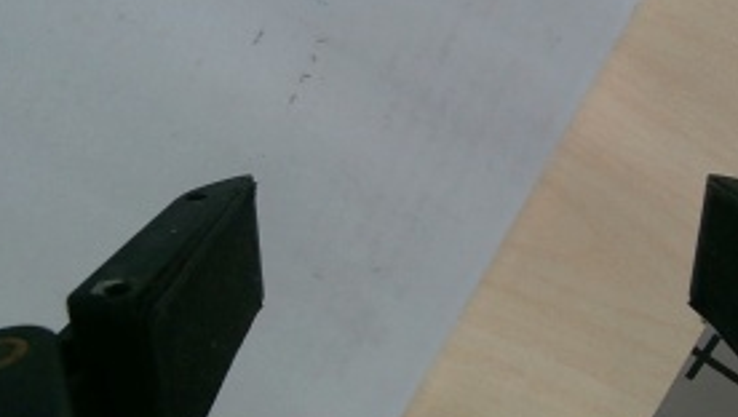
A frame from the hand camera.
Input: am i right that the spot at x=204, y=311 is further from camera than the spot at x=351, y=113
Output: No
Input: Is the camera more than 200 millimetres away from the spot at x=731, y=41?
Output: Yes
Input: distance the spot at x=474, y=273 and the spot at x=204, y=311
Report lengths in millimetres. Roughly is fine.
Output: Roughly 206 millimetres
